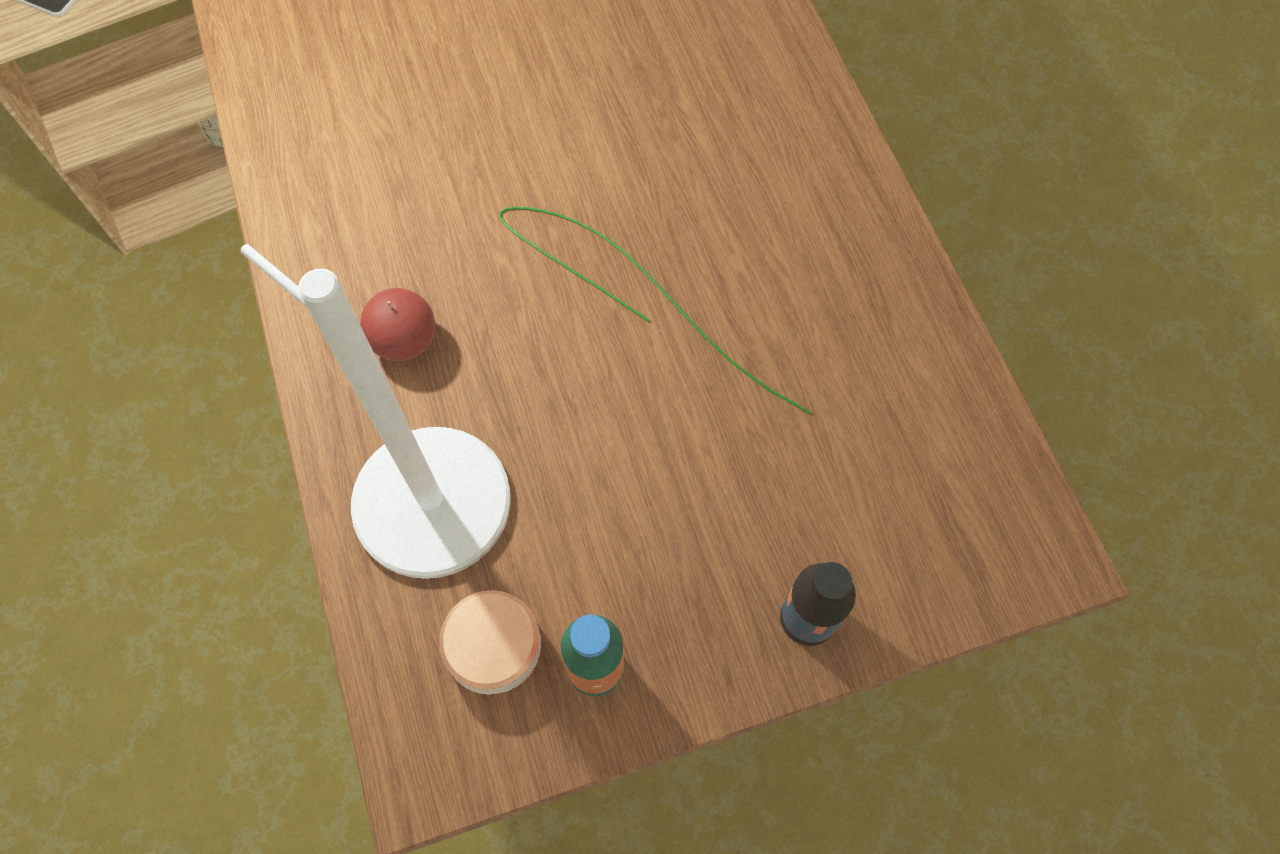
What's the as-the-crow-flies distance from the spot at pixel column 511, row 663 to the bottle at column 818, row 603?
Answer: 10.3 inches.
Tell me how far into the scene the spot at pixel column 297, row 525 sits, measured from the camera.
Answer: 65.3 inches.
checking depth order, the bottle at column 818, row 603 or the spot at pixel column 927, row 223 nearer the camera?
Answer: The bottle at column 818, row 603.
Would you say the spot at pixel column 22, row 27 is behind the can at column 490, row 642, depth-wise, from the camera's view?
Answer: Yes.
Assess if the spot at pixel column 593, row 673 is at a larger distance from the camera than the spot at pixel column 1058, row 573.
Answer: No.
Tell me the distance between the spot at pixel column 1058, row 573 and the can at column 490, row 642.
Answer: 20.3 inches.
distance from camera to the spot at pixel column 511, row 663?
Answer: 34.4 inches.
